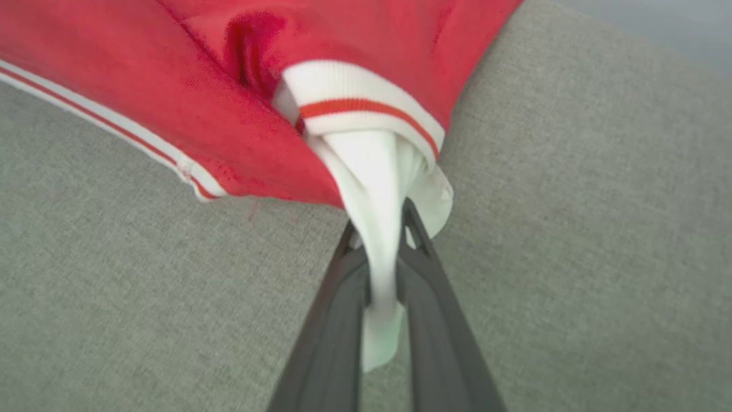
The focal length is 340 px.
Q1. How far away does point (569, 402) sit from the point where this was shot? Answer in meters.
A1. About 0.13 m.

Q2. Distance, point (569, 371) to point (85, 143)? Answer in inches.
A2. About 10 in.

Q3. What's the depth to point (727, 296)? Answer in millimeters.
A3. About 133 mm.

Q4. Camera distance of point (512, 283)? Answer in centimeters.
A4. About 14 cm.

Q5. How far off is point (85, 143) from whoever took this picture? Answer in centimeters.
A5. About 17 cm.

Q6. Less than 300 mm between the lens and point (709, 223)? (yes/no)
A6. Yes.

